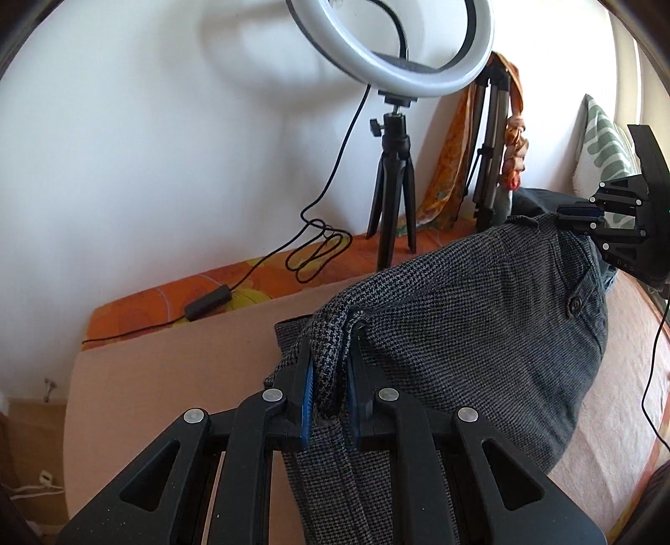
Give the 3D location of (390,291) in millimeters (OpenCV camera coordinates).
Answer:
(30, 6, 125)

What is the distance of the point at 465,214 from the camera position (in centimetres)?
41.4

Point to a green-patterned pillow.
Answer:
(603, 151)

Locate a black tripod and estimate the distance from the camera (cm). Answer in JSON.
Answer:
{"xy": [393, 197], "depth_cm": 26.1}

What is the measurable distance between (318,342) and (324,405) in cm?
2.6

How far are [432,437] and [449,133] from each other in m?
0.41

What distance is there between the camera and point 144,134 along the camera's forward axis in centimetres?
20.7

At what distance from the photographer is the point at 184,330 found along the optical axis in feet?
0.89

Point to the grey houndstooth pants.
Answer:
(481, 318)

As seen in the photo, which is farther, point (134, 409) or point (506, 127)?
point (506, 127)

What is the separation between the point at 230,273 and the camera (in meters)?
0.35

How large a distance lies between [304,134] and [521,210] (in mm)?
375

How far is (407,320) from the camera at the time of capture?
0.14 m

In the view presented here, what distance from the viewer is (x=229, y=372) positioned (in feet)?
0.75

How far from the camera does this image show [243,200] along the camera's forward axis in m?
0.31

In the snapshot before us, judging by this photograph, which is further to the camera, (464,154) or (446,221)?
(446,221)

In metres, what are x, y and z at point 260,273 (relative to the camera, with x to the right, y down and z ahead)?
(-0.094, -0.007, 0.344)

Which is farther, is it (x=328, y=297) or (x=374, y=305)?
(x=328, y=297)

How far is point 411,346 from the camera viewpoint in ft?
0.43

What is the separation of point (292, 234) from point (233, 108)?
195 mm
